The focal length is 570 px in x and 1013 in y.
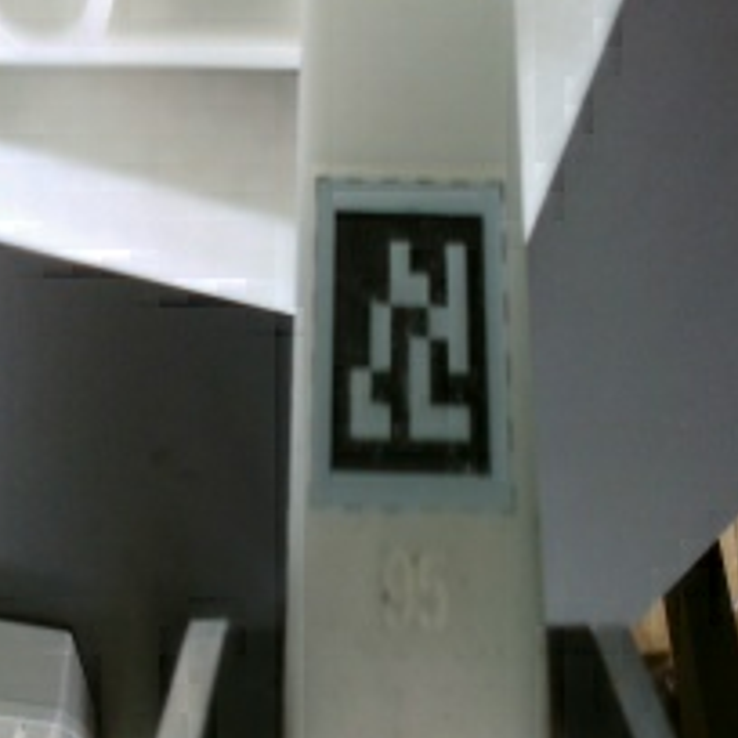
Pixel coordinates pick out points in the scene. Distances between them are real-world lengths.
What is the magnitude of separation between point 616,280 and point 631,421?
5.5 centimetres

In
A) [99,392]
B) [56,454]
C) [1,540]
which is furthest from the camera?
[1,540]

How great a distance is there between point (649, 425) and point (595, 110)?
0.349 feet

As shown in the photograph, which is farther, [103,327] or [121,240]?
[103,327]

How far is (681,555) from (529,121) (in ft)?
0.754

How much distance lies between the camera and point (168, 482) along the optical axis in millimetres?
254

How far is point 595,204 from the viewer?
0.172 meters

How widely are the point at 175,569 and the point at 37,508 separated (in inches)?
2.62

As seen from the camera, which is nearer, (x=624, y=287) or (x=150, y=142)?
(x=150, y=142)

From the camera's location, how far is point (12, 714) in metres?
0.337

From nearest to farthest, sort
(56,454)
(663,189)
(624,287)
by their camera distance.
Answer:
(663,189)
(624,287)
(56,454)

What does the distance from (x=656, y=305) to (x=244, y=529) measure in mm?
186

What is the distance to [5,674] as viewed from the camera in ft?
1.110

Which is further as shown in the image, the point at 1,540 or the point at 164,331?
the point at 1,540

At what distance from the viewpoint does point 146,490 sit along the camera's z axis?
0.847 ft

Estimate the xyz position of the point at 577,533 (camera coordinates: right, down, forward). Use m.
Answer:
(0.102, 0.045, 0.281)

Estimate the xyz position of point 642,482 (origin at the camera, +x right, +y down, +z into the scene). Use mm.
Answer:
(121, 28, 255)

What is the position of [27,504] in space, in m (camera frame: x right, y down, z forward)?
(-0.159, 0.035, 0.266)

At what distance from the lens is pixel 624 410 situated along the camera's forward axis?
226 mm

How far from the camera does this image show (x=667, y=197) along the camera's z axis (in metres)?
0.170

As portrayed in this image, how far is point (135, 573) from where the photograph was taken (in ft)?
0.998

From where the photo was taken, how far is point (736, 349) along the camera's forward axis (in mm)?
207

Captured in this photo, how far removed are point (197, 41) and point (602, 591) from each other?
0.272m
